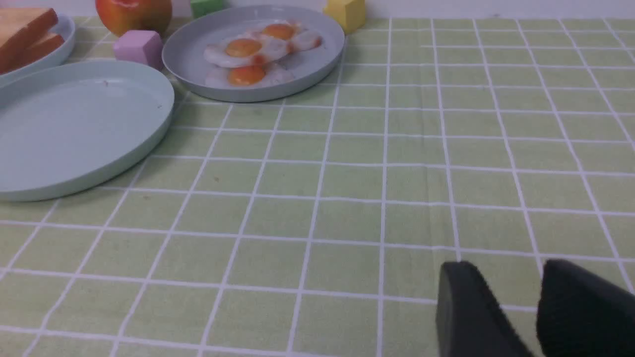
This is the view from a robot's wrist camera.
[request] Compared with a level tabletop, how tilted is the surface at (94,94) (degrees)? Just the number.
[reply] 3
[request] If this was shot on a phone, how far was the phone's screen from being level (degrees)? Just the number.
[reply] 48
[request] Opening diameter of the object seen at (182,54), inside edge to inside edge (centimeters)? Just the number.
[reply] 17.8
